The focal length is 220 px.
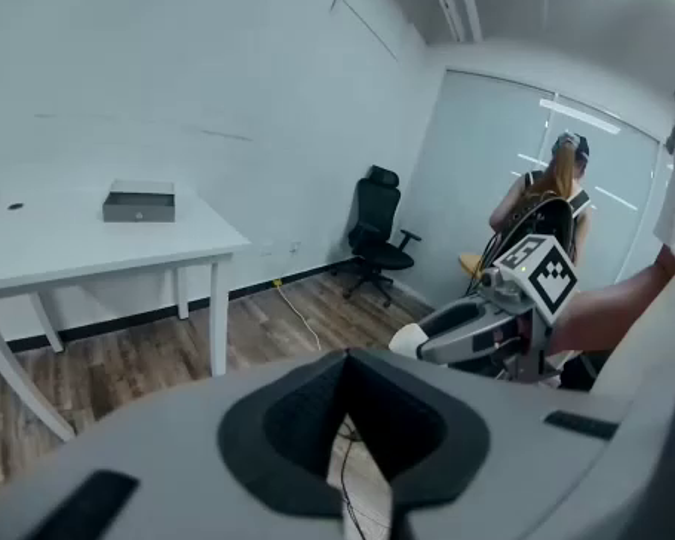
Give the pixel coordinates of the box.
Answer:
[141, 203]

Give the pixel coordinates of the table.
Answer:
(46,257)

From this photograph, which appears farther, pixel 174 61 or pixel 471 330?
pixel 174 61

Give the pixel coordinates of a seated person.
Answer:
[546, 184]

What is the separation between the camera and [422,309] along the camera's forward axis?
216.2cm

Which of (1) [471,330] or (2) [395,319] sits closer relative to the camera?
(1) [471,330]

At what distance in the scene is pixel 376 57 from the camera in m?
1.13

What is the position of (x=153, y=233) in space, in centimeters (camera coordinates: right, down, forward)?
(-50.0, -8.5, 50.8)

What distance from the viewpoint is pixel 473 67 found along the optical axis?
49.91 inches

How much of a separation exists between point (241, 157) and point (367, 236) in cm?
123.5

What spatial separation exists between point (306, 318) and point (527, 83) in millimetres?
2544

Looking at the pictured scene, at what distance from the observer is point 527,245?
21.4cm

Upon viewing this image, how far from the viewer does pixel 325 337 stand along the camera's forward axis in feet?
4.84

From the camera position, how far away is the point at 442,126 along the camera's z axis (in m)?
1.63

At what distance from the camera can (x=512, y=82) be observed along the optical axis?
114.2cm

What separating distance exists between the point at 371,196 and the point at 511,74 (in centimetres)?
163.5

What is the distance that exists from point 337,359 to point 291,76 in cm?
128.7

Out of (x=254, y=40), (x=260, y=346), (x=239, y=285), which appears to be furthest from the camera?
(x=239, y=285)

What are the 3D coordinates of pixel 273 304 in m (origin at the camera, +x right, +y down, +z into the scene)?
(-0.453, 0.253, 1.575)

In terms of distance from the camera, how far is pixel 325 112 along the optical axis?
1.15 metres
